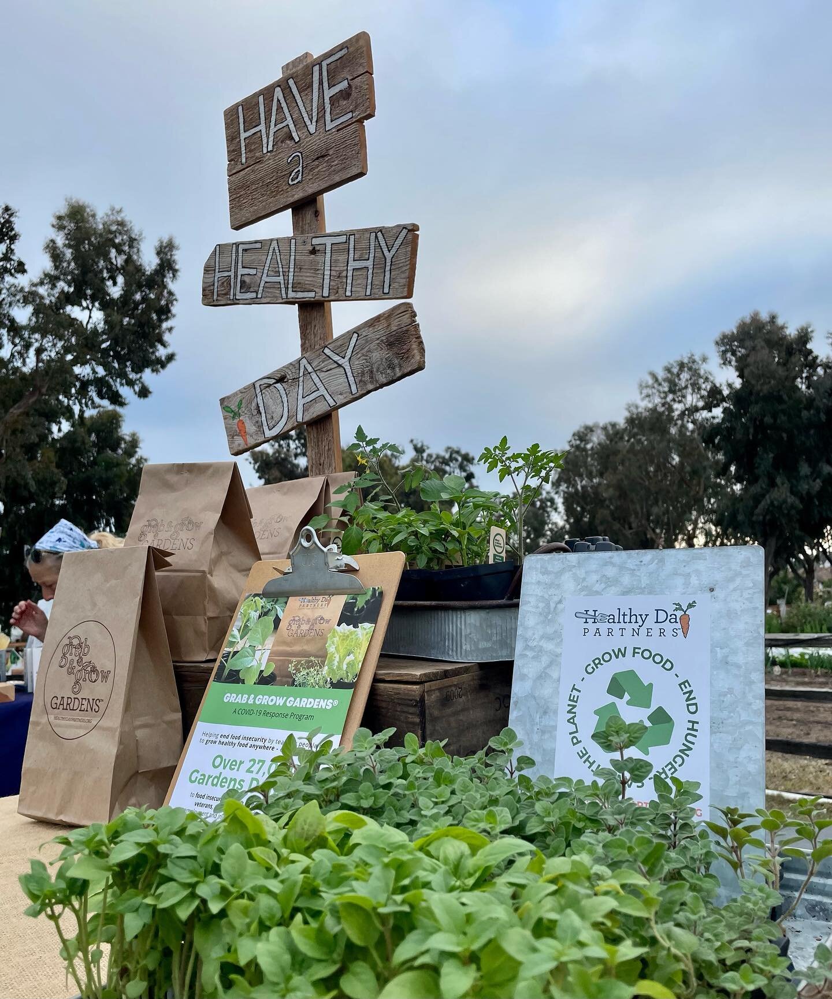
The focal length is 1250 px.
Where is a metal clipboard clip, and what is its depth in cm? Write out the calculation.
Location: (316, 571)
Endpoints: (266, 583), (357, 567)
Size in the image = √((357 - 266)² + (583 - 567)²) = 92 px
Physical size ≈ 9.7 cm
Depth = focal length × physical size / size in the image = 1250 × 9.7 / 92 = 131.8 cm
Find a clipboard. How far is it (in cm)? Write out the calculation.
Location: (319, 582)
Endpoints: (167, 802), (367, 554)
Size in the image = √((367 - 167)² + (802 - 554)²) = 319 px
Physical size ≈ 32.7 cm
Depth = focal length × physical size / size in the image = 1250 × 32.7 / 319 = 128.1 cm
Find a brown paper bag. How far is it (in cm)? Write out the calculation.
Location: (102, 693)
Endpoints: (88, 823), (118, 549)
Size in the image = √((118 - 88)² + (823 - 549)²) = 276 px
Physical size ≈ 30.4 cm
Depth = focal length × physical size / size in the image = 1250 × 30.4 / 276 = 137.7 cm
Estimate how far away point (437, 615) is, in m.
1.30
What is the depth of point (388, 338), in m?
1.79
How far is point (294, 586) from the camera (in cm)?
131.1
